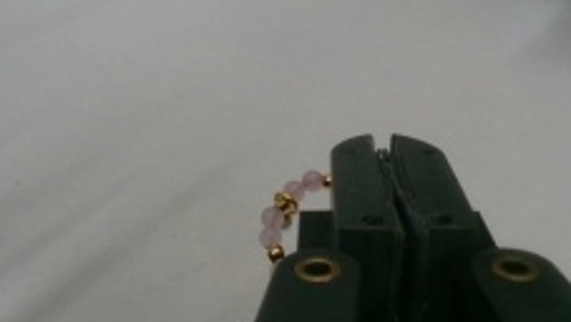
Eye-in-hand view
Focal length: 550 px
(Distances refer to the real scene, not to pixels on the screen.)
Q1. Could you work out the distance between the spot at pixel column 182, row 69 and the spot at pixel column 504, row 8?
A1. 18.6 cm.

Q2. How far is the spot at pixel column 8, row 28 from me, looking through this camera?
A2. 25.6 cm.

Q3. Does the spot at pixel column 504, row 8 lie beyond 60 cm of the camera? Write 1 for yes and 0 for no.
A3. 0

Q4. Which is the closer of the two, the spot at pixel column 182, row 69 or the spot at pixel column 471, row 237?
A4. The spot at pixel column 471, row 237.

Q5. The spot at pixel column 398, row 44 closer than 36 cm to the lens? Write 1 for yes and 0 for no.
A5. 1

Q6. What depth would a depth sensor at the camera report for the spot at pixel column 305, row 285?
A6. 6.8 cm.

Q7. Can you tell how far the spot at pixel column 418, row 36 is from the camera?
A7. 28.2 cm.

